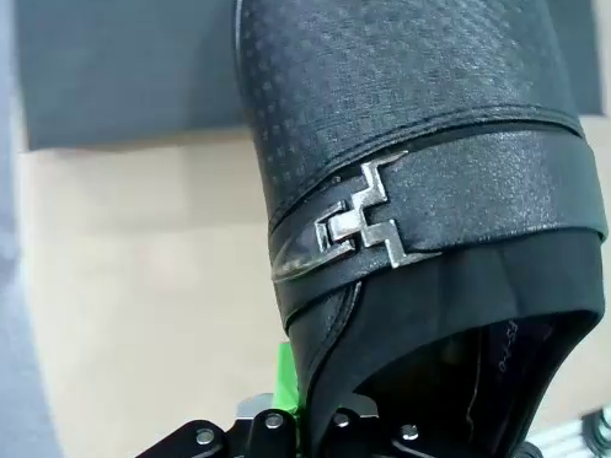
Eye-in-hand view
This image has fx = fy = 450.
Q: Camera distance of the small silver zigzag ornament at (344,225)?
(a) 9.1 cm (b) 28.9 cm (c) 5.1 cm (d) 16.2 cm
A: (a) 9.1 cm
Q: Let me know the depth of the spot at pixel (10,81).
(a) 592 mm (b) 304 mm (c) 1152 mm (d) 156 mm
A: (c) 1152 mm
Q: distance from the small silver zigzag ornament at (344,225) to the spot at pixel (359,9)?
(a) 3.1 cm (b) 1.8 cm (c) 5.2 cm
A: (c) 5.2 cm
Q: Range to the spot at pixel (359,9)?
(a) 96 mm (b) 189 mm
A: (a) 96 mm
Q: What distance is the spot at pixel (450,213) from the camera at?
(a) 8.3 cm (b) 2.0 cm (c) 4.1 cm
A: (a) 8.3 cm
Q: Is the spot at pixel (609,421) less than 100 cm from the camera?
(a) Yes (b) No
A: (a) Yes
